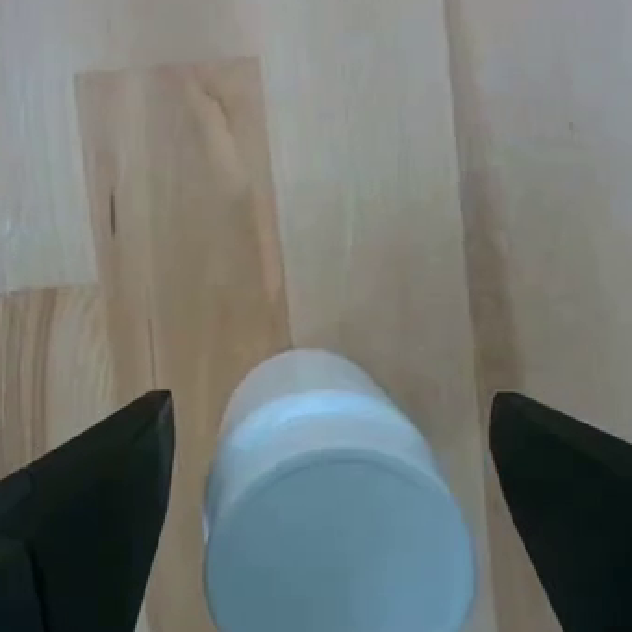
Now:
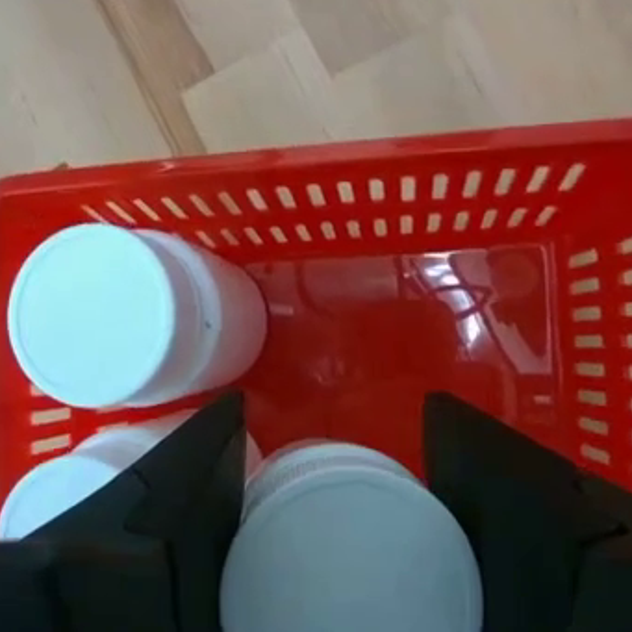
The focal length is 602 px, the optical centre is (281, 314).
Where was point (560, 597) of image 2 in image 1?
on the gripper
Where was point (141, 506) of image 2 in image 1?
on the gripper
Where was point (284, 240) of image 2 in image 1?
out of view
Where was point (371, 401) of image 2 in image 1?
out of view
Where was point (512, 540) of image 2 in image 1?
on the gripper
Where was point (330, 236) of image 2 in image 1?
out of view
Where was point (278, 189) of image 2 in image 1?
out of view
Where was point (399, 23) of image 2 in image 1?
out of view
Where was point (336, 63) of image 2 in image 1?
out of view
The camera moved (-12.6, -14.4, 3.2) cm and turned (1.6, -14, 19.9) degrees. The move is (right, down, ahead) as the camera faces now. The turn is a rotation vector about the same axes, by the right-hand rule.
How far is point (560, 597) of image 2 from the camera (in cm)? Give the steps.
In image 1: it moves with the camera, so can't triangulate
Depth by eye ≈ 6.3 cm
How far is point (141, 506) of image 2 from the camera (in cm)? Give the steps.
In image 1: it moves with the camera, so can't triangulate
Depth by eye ≈ 6.5 cm
